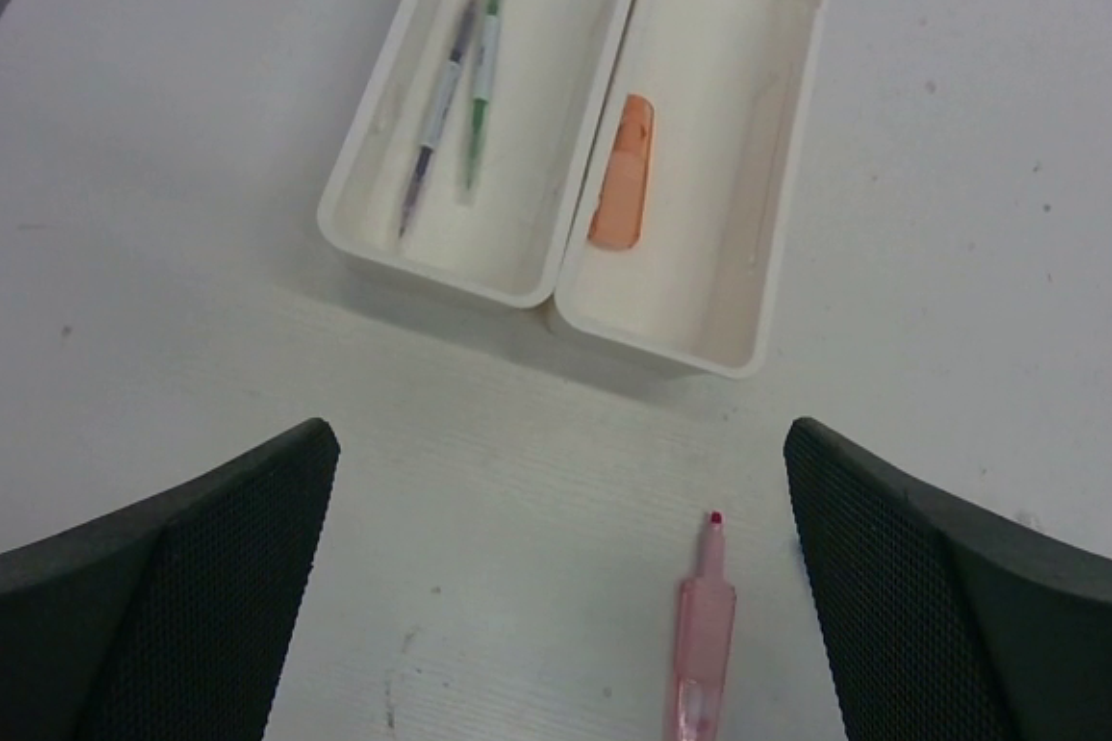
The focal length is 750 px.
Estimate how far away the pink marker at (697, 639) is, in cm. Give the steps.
Actual size ≈ 2.8 cm
Edge pixels: (673, 637), (730, 642)
Size in pixels = √((730 − 673)² + (642 − 637)²) = 57 px
Distance = focal length × actual size / size in pixels = 750 × 2.8 / 57 = 36.8 cm
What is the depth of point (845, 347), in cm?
41.6
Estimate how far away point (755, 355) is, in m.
0.330
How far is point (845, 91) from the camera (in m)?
0.452
